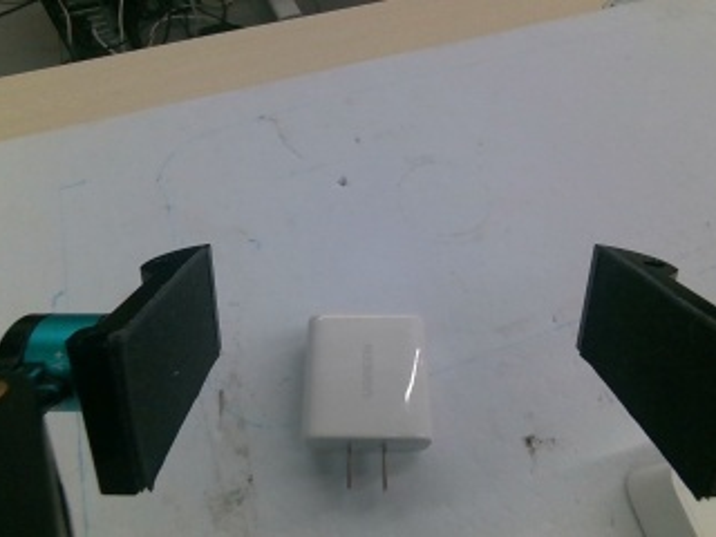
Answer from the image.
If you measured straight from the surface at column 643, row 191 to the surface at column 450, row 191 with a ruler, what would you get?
Looks like 10.6 cm.
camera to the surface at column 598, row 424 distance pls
I'd say 20.0 cm.
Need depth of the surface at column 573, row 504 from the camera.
18.4 cm or so.
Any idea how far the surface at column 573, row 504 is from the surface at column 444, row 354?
Somewhere around 7.5 cm.
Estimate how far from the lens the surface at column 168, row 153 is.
The camera is 27.1 cm from the surface at column 168, row 153.
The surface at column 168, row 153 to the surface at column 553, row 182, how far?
Best guess: 21.4 cm.
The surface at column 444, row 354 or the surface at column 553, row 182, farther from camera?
My answer is the surface at column 553, row 182.
